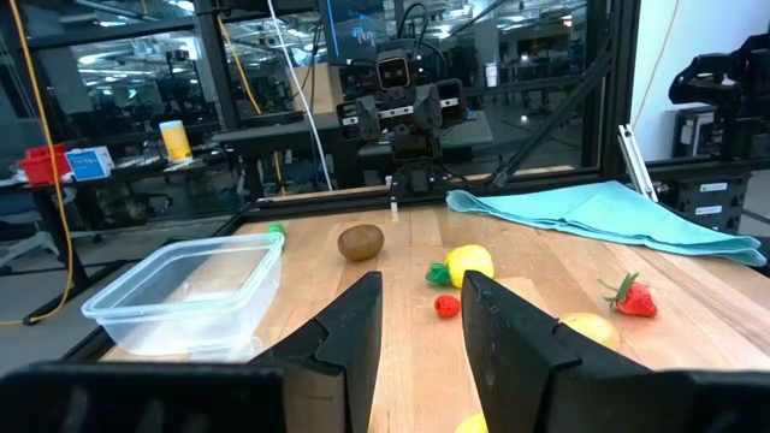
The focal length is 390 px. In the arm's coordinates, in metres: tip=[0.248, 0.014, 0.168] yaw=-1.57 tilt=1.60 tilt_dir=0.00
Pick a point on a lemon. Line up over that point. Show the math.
Lemon: pixel (590, 324)
Going straight down, the gripper lands: below the picture
Offset right in the picture ≈ 0.135 m
Offset up in the picture ≈ 0.173 m
Picture right, in the arm's axes = (cos(yaw), sin(yaw)) = (cos(-1.57), sin(-1.57)) = (0.001, -1.000)
Picture up, in the arm's axes = (-sin(yaw), cos(yaw)) = (1.000, 0.001)
Move = offset right × picture right + offset up × picture up = 0.135 × (0.001, -1.000) + 0.173 × (1.000, 0.001) = (0.173, -0.135) m
New position = tip + move = (0.248, 0.014) + (0.173, -0.135) = (0.421, -0.121) m
Distance to move = √(0.173² + (-0.135)²) = 0.219 m
Already lined up (within 0.02 m)? 0.219 ≥ 0.02, so no
